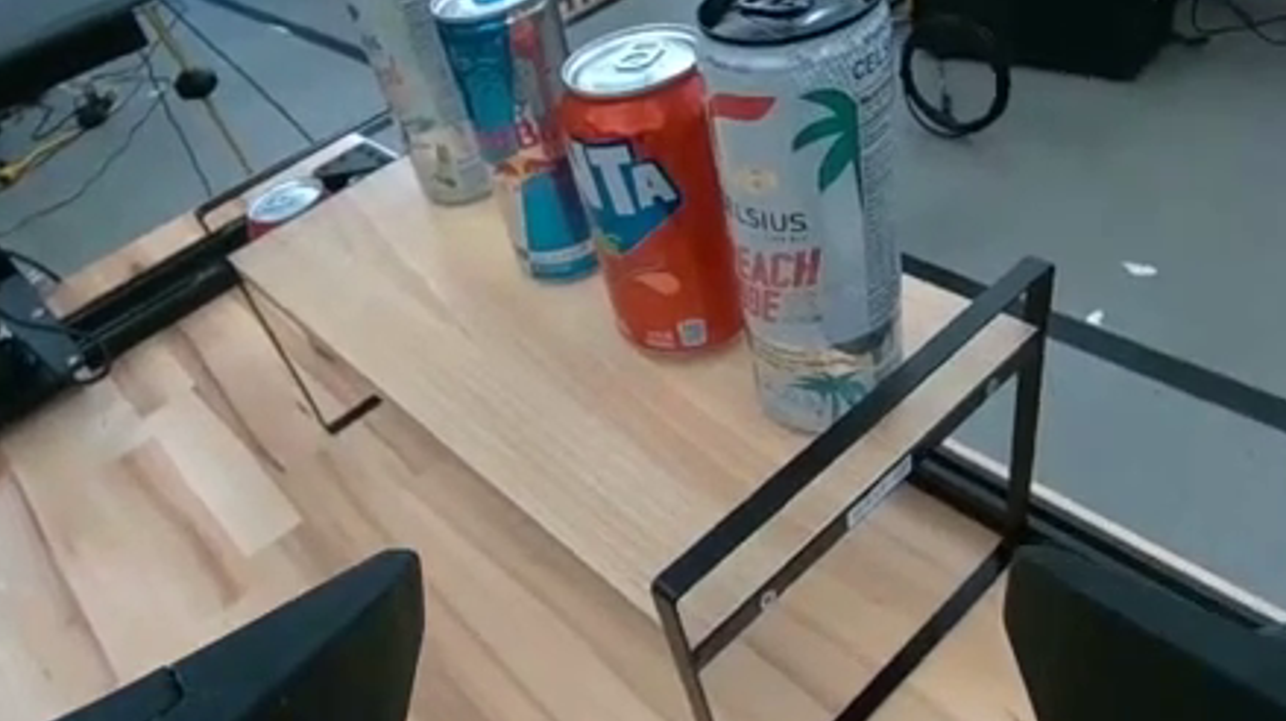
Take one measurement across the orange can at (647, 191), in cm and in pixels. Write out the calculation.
Physical size ≈ 12.5 cm
Edge pixels: (621, 33), (675, 351)
Size in pixels = √((675 - 621)² + (351 - 33)²) = 323 px
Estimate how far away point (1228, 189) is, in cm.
195.9
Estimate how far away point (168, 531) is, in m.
0.617
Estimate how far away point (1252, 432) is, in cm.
152.1
